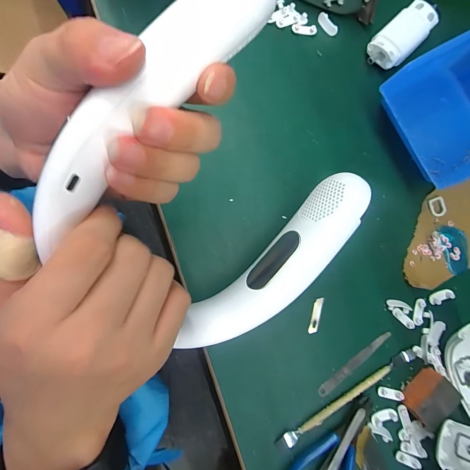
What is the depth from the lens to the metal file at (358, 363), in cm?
29.4
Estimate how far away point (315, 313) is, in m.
0.295
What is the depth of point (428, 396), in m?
0.272
